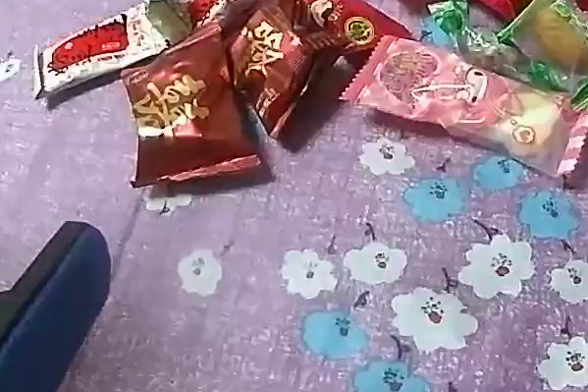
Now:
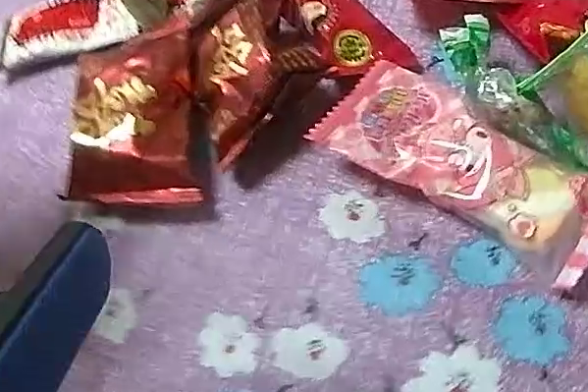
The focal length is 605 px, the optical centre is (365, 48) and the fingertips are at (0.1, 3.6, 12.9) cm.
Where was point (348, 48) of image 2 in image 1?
[356, 31]
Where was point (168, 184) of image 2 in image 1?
[230, 155]
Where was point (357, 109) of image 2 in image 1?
[376, 72]
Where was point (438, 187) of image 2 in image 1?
[453, 117]
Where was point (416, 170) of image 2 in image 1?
[433, 108]
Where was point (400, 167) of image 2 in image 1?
[419, 109]
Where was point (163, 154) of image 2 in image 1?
[222, 132]
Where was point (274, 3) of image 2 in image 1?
[287, 4]
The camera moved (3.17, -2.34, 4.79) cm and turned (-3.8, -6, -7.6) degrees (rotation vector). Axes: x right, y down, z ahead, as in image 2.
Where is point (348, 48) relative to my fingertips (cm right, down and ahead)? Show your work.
Same point in image 1: (356, 31)
Lens distortion: small
Without the rotation = (356, 31) rotated by (3.8, 6, 7.6) degrees = (424, -6)
Parallax in x = 424 − 348 = 76 px
Pixels from centre = 424 − 365 = 59 px
Depth = (focal length × move right − pixels from centre × move ahead) ÷ parallax = (605 × 3.17 − 59 × 4.79) ÷ 76 = (1917.85 − 282.61) ÷ 76 = 1635.24 ÷ 76 = 21.5 cm
Right of the camera = (x − centre x) × depth ÷ focal length = (348 − 365) × 21.5 ÷ 605 = -0.6 cm
Down from the camera = (y − centre y) × depth ÷ focal length = (48 − 48) × 21.5 ÷ 605 = 0.0 cm
From the fingertips = (right, down, depth) − fingertips = (-0.6, 0.0, 21.5) − (0.1, 3.6, 12.9) = (-0.7, -3.6, 8.6) cm
If I closed now, would that point be between the fingertips? no
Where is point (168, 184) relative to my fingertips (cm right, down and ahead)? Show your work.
Same point in image 1: (230, 155)
Lens distortion: significant, but it mostly cancels in the depth
Without the rotation = (230, 155) rotated by (3.8, 6, 7.6) degrees = (286, 98)
Parallax in x = 286 − 168 = 118 px
Pixels from centre = 286 − 365 = -79 px
Depth = (focal length × move right − pixels from centre × move ahead) ÷ parallax = (605 × 3.17 − (-79) × 4.79) ÷ 118 = (1917.85 − (-378.41)) ÷ 118 = 2296.26 ÷ 118 = 19.5 cm
Right of the camera ≈ -6.7 cm
Down from the camera ≈ 4.6 cm
From the fingertips = (right, down, depth) − fingertips = (-6.7, 4.6, 19.5) − (0.1, 3.6, 12.9) = (-6.8, 1.0, 6.6) cm
If I closed now, would that point be between the fingertips? no
